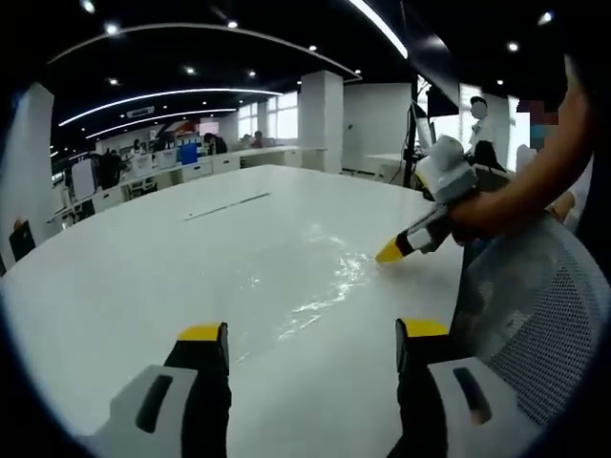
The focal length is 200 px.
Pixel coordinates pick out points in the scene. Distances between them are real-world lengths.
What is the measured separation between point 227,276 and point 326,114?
4695 millimetres

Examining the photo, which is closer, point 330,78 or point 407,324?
point 407,324

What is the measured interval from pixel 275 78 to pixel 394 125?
3406mm

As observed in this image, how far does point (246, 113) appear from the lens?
5.807m

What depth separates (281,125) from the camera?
5522 millimetres

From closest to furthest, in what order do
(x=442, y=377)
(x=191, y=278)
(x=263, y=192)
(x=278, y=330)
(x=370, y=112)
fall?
(x=442, y=377)
(x=278, y=330)
(x=191, y=278)
(x=263, y=192)
(x=370, y=112)

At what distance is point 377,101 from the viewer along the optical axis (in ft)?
13.256

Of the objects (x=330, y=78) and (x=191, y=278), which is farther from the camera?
(x=330, y=78)

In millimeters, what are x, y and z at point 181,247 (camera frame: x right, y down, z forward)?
(-263, 36, 352)

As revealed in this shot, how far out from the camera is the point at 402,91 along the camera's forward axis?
3592 mm

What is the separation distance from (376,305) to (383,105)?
203.30 inches

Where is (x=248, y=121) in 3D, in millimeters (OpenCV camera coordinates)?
(-2095, -3661, 5908)

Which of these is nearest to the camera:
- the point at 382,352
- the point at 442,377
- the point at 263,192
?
the point at 442,377

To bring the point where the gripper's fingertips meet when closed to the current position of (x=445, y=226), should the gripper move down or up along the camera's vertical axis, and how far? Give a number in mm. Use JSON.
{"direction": "up", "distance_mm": 55}

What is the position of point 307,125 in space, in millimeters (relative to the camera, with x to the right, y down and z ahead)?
(-68, -2531, 4441)

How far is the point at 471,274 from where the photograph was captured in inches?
9.73

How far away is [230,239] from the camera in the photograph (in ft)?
1.268

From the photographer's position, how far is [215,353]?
7.1 cm

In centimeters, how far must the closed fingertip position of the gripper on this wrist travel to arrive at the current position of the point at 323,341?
9.5

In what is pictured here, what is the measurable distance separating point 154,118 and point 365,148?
652.3cm

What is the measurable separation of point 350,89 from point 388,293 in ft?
18.497

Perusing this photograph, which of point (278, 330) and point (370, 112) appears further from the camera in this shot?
point (370, 112)

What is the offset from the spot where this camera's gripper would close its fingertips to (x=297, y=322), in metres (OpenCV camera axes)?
(-0.013, 0.055, 0.088)

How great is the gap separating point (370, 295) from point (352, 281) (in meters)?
0.037

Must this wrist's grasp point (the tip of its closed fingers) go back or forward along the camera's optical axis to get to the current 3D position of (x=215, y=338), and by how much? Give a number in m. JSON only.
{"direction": "back", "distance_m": 0.042}

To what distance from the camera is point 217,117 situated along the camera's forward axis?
5.460 m

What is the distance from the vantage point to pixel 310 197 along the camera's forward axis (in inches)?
25.63
